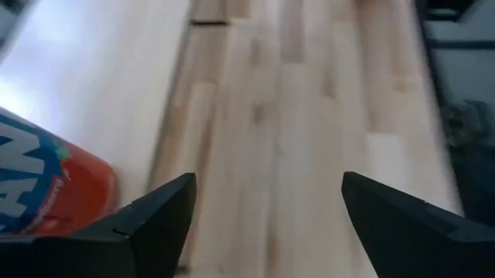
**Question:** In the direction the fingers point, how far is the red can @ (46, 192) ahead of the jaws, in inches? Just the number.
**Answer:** 0.5

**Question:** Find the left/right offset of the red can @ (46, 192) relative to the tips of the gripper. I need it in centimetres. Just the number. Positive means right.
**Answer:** -11.4

